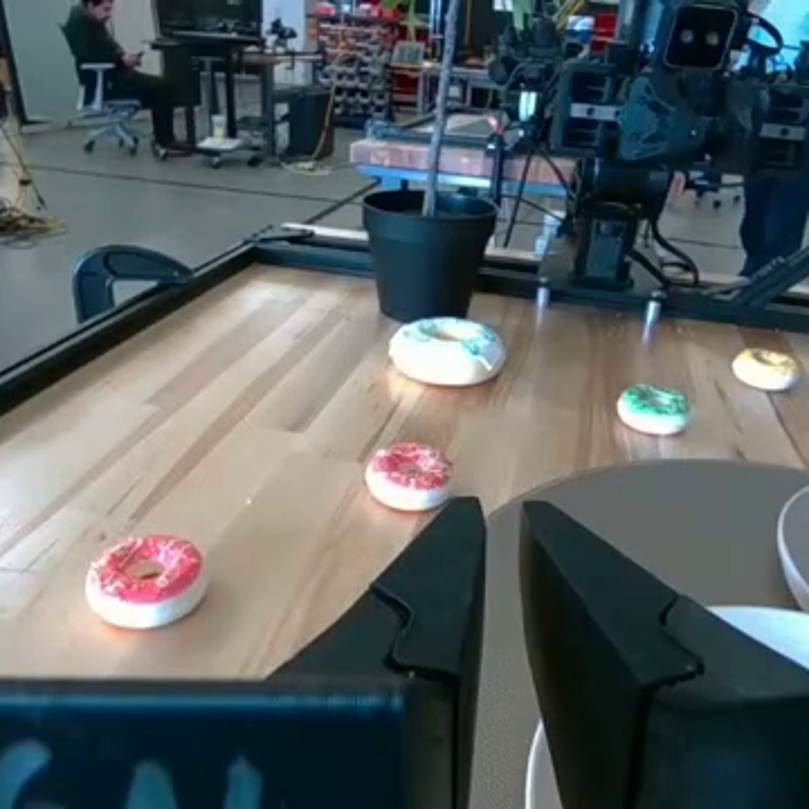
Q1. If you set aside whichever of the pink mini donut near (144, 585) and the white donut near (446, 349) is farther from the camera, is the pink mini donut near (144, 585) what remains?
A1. yes

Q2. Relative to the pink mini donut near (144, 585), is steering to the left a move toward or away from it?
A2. toward

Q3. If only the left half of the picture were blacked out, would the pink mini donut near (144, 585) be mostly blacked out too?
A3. yes

